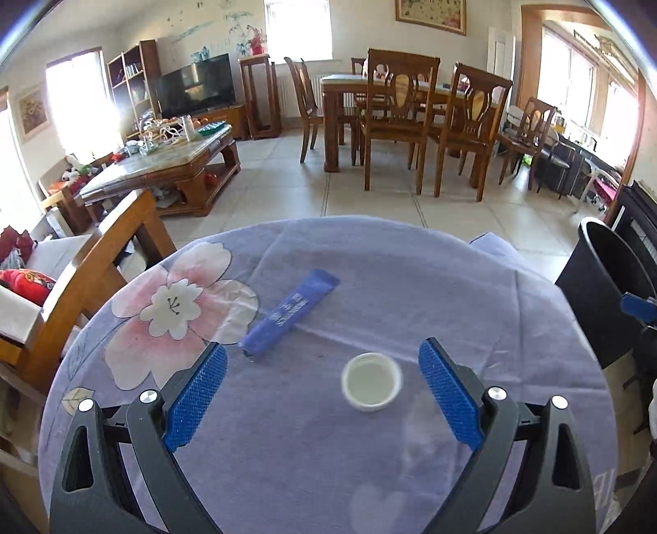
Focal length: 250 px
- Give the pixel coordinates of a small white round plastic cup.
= column 371, row 382
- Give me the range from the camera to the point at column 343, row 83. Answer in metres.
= 1.35
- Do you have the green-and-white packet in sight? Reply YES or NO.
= NO.
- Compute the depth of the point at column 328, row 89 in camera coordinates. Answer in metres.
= 1.43
